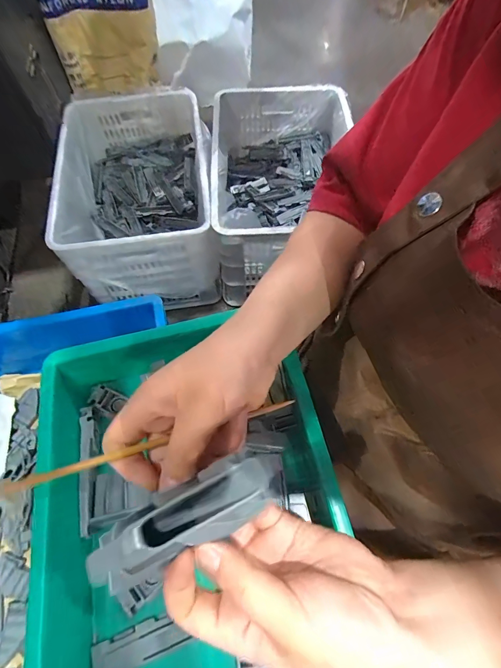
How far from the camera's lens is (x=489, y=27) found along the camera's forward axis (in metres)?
0.188

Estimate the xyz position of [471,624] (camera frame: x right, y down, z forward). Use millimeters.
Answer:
(118, 155, 180)

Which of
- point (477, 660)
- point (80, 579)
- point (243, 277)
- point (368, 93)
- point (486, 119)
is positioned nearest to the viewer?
point (477, 660)

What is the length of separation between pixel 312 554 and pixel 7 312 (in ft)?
3.293

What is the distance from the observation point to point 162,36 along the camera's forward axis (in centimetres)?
97.8

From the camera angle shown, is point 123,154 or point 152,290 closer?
point 152,290

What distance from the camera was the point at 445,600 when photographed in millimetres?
190

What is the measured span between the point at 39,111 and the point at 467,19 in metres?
1.084

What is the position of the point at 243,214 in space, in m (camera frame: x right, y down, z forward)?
(-0.017, -0.297, 0.837)

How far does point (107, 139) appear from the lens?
3.290ft

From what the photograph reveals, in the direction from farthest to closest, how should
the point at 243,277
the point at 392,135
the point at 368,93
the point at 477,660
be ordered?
the point at 368,93
the point at 243,277
the point at 392,135
the point at 477,660

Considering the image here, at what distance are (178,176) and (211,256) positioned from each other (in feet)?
1.096

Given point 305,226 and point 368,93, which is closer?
point 305,226

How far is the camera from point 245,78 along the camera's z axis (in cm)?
139.0

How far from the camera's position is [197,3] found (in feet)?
3.421

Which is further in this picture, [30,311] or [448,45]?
[30,311]

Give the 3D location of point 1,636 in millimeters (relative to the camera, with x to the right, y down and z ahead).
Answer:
(-464, 565, 629)

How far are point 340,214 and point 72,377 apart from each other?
1.103 ft

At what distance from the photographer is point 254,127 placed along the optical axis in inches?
40.19

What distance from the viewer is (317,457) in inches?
11.69

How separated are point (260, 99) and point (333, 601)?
114.2 centimetres

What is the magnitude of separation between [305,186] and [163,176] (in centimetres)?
41.5

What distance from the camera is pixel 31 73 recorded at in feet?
2.709
